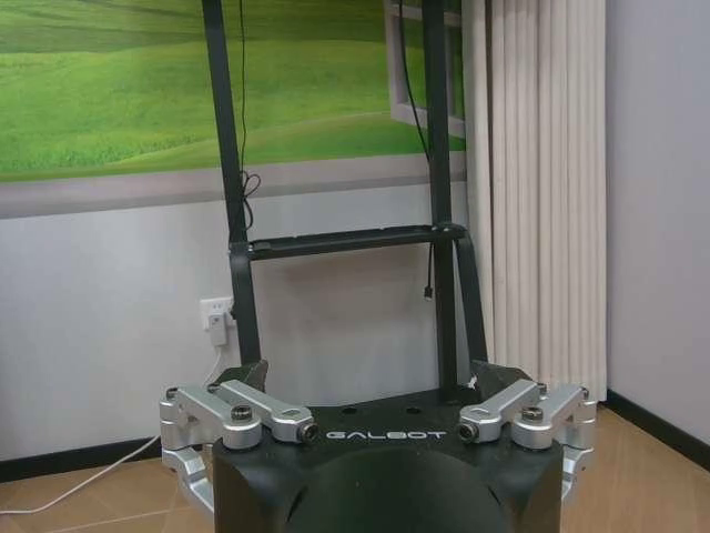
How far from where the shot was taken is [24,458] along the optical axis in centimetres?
115.4

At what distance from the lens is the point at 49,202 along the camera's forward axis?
3.499 feet

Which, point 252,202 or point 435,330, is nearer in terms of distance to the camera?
point 252,202

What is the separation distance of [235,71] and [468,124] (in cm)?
62.2

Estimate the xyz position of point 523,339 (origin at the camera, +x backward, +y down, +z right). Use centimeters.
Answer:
(-119.6, 19.3, 47.9)

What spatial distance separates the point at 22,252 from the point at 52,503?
2.045ft

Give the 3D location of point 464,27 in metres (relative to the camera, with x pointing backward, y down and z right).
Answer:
(-1.117, -0.628, 0.297)

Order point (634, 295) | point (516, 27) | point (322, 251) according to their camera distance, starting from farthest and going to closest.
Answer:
point (634, 295) → point (516, 27) → point (322, 251)

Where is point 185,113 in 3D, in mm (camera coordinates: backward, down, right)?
(-1091, -393, -414)

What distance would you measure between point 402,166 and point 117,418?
105.2 centimetres

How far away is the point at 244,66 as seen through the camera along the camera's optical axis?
109.6cm

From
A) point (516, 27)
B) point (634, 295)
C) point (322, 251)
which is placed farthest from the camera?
point (634, 295)

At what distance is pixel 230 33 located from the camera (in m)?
1.076

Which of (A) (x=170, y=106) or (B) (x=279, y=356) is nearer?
(A) (x=170, y=106)

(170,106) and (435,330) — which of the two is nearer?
(170,106)

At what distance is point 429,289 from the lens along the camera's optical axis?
1.130m

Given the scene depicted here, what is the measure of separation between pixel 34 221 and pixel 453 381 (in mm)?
1172

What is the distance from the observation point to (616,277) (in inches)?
48.04

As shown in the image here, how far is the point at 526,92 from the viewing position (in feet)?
3.592

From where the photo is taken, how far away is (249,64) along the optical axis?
3.603 feet

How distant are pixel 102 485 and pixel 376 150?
1.136 meters

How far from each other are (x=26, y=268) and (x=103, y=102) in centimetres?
45.8

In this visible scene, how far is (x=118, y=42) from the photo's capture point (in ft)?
3.400
